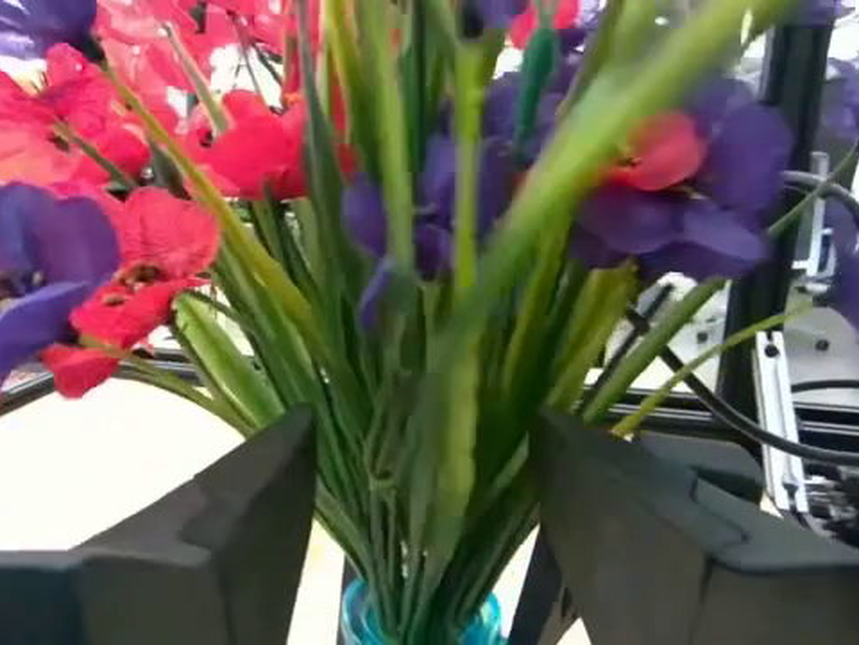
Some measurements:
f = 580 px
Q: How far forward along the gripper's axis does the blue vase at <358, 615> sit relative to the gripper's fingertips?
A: I'd say 3.4 cm.
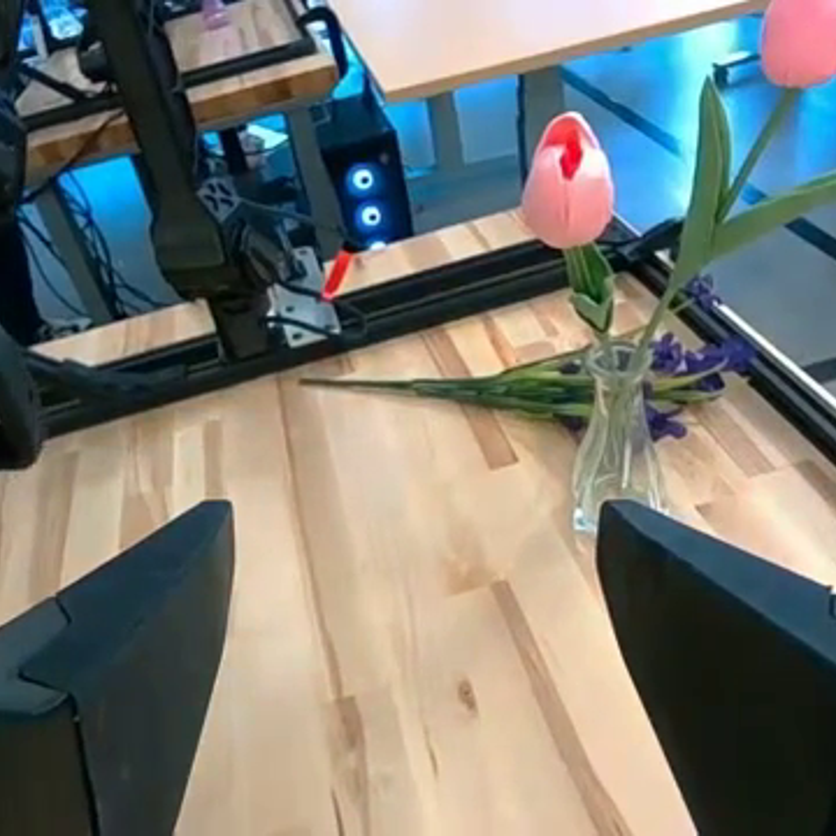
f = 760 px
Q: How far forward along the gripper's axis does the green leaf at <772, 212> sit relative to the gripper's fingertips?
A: I'd say 22.8 cm.
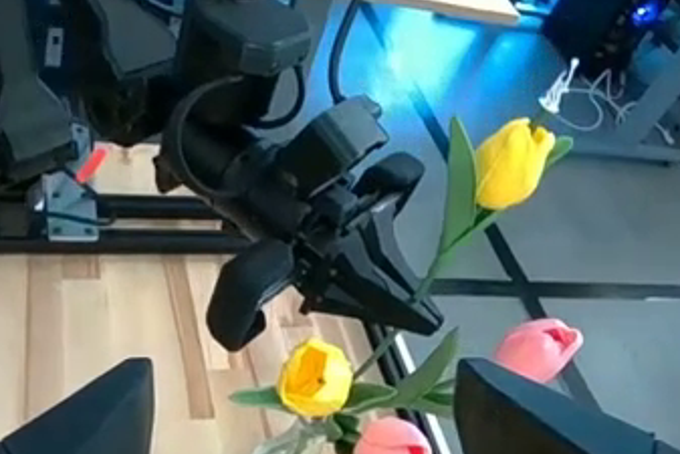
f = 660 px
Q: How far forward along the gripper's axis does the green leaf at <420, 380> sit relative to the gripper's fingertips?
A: I'd say 25.8 cm.
